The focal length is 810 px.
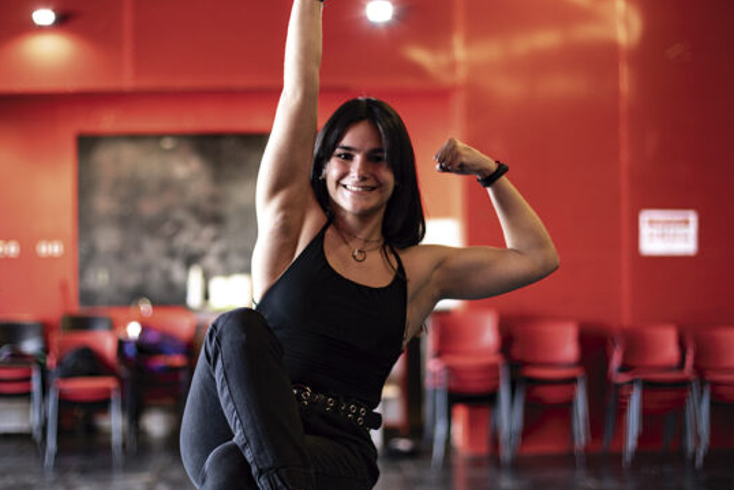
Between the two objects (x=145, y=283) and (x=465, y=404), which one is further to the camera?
(x=145, y=283)

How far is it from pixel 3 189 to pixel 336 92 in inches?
117

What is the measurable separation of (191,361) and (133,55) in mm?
2380

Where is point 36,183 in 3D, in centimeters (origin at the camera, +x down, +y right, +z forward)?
(-53, -284, 687)

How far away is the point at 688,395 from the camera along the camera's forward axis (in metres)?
5.47

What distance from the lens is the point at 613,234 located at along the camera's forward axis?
19.2 feet

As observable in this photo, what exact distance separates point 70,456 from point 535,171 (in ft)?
12.5

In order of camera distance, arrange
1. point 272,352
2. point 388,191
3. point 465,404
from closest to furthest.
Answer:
point 272,352, point 388,191, point 465,404

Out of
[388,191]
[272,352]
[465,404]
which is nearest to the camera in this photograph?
[272,352]

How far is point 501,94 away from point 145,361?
10.5 feet

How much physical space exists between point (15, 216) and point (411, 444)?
3.88 meters

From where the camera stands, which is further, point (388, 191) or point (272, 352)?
point (388, 191)

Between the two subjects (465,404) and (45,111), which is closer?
(465,404)

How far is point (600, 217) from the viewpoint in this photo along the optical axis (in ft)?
19.2

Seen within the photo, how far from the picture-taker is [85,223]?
684 centimetres

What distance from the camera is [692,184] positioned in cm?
591

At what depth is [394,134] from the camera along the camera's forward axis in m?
1.94

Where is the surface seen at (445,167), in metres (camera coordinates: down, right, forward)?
(-0.19, 0.19, 1.99)

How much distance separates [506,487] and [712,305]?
2.28m

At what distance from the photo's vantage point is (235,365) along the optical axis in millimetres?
1529

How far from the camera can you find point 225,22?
19.2ft

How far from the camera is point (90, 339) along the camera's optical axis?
558 centimetres

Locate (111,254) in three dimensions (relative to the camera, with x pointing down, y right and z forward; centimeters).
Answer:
(8, -217, 682)
